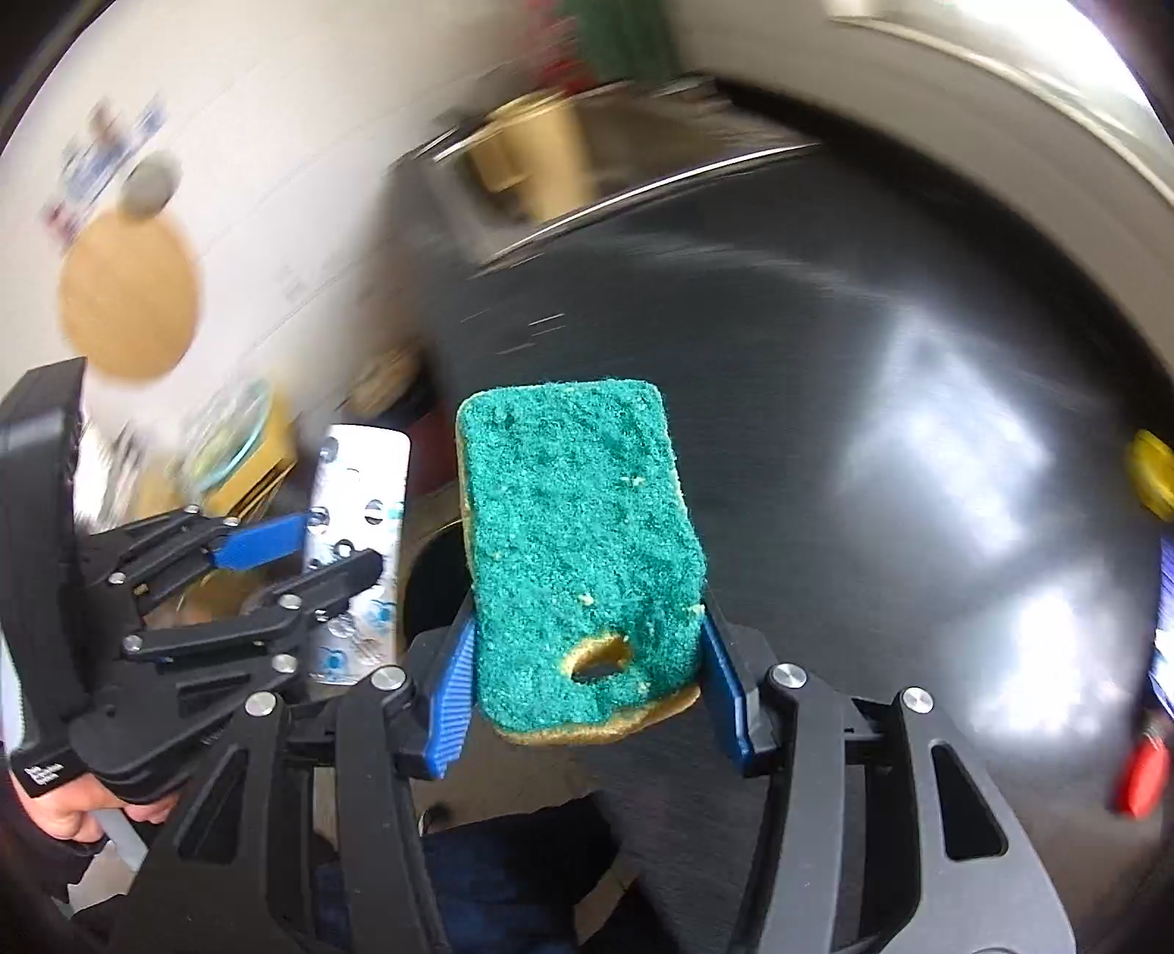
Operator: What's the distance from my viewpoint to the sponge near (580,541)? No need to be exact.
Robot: approximately 11 centimetres
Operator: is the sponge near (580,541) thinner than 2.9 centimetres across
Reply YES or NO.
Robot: NO
